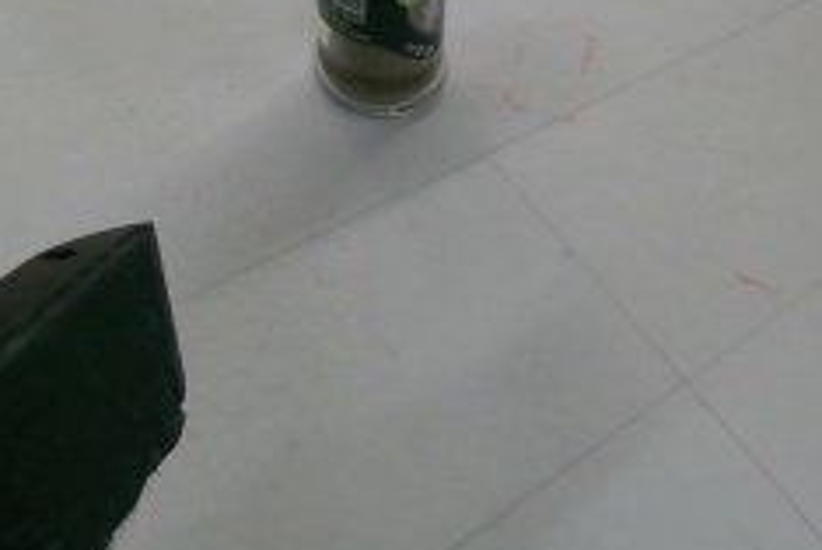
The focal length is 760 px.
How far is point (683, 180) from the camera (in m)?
0.238
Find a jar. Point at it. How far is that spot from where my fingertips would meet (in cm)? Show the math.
Where the fingertips would meet: at (544, 289), depth ≈ 10.8 cm
Jar: at (379, 8), depth ≈ 20.1 cm
Forward = object depth - fingertip depth = 20.1 - 10.8 = 9.3 cm
Right of the fingertips ≈ -4.0 cm
Down from the fingertips ≈ -7.9 cm
Straight-line distance = √(forward² + right² + down²) = √(9.3² + (-4.0)² + (-7.9)²) = 12.8 cm
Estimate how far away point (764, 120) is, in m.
0.257
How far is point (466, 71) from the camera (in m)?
0.249
